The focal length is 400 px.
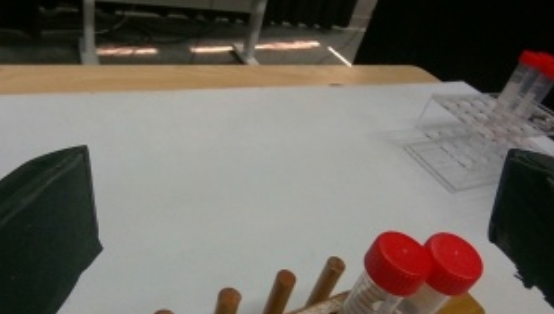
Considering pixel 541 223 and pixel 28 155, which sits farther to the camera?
pixel 28 155

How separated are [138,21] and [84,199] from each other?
222.8 cm

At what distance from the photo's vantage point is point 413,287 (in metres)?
0.142

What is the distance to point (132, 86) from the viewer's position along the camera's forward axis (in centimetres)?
46.6

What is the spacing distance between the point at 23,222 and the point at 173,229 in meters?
0.234

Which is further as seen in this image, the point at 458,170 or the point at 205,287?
the point at 458,170

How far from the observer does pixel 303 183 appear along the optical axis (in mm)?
377

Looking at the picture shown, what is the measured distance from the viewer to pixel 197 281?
0.870ft

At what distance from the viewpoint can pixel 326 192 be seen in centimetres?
37.4

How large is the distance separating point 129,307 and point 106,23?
2.040 m

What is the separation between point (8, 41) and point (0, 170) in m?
1.694

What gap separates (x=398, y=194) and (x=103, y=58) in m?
1.624

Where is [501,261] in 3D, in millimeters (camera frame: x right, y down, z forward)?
(194, 90, 363)

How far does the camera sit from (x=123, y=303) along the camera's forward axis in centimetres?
23.9

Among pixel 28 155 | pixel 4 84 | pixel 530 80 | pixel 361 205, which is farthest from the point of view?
pixel 530 80

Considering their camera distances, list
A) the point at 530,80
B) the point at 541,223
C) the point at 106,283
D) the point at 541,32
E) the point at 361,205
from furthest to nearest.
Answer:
the point at 541,32 > the point at 530,80 > the point at 361,205 > the point at 106,283 > the point at 541,223

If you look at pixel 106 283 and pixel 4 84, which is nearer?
pixel 106 283

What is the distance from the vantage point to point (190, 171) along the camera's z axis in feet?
1.136

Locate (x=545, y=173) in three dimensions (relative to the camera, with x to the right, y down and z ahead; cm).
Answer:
(4.8, 0.3, 7.5)

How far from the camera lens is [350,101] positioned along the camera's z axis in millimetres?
537

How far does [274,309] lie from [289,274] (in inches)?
0.77

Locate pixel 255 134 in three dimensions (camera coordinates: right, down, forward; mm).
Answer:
(-23, -23, 419)

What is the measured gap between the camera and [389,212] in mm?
374
